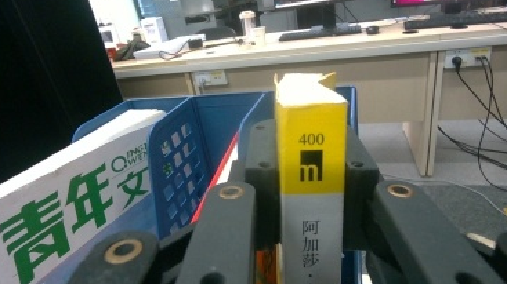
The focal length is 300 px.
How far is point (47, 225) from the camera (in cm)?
22.9
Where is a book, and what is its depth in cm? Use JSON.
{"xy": [310, 106], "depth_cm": 7.0}
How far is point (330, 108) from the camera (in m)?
0.070
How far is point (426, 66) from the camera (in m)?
1.331
